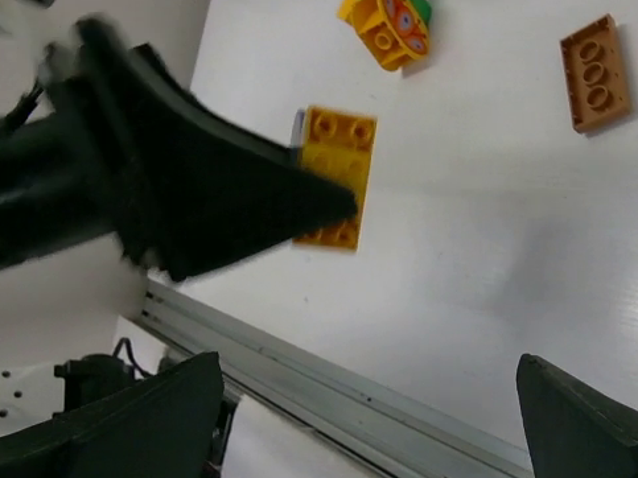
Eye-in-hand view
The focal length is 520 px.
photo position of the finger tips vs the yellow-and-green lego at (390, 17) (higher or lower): lower
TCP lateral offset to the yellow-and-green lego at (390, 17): right: 0.2 inches
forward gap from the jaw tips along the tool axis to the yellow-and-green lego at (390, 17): 13.1 inches
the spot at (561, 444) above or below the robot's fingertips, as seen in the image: below
